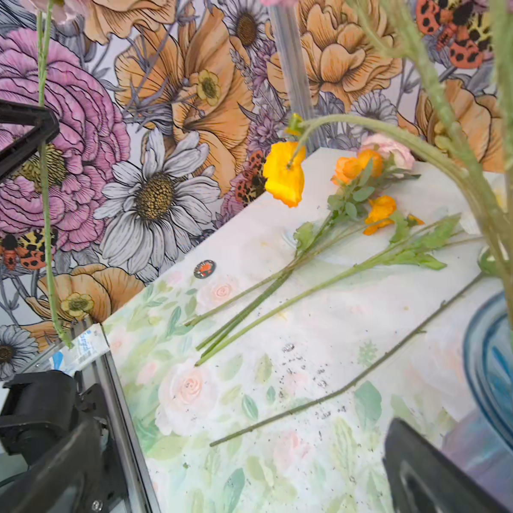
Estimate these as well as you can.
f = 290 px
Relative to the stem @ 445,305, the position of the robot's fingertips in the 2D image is lower.
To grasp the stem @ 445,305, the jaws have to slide right.
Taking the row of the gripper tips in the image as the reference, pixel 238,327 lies above it.
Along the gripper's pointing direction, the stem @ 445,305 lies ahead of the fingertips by 10 inches.
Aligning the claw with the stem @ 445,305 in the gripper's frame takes 11 inches right and 5 inches down.
